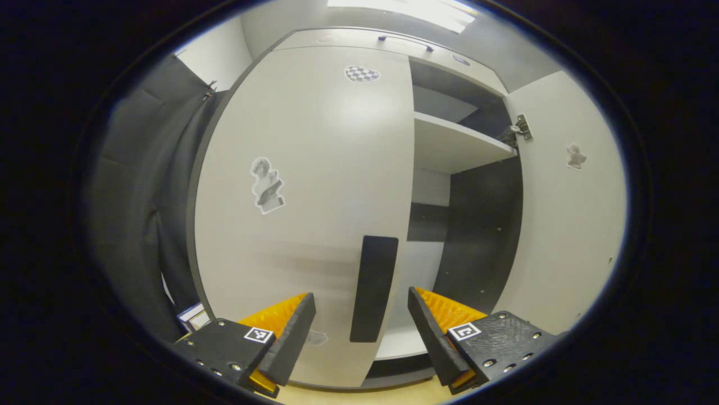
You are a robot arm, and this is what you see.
Work out how far the spot at pixel (x=261, y=295) is from the camera's viewpoint. Answer in mm. Roughly is fine.
159 mm
Compare the white shelf at pixel (x=454, y=149) with the checkered sticker at pixel (x=362, y=73): which one is closer to the camera?
The checkered sticker
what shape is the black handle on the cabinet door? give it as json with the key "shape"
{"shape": "rectangle"}
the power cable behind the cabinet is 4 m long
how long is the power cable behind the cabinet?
it's 4 m long.
From the dark side panel at pixel (x=477, y=236), how far is the checkered sticker at pixel (x=362, y=73)? Answer in mm. Roughly is fine.
432 mm
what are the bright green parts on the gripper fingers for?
the parts on the gripper fingers are actually orange-yellow, not green, and the photo doesn't show what they're for.
From where this photo was taken, how far away is the dark side panel at pixel (x=477, y=236)? Answer in mm. Roughly is fine.
348 mm
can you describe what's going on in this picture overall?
a gripper with two dark-faced, orange-backed fingers is in front of a pale cabinet, seen through a fisheye lens. one door is closed and has stickers and a black handle, while the right side is open and shows mostly empty shelves. there's dark fabric hanging off to the left.
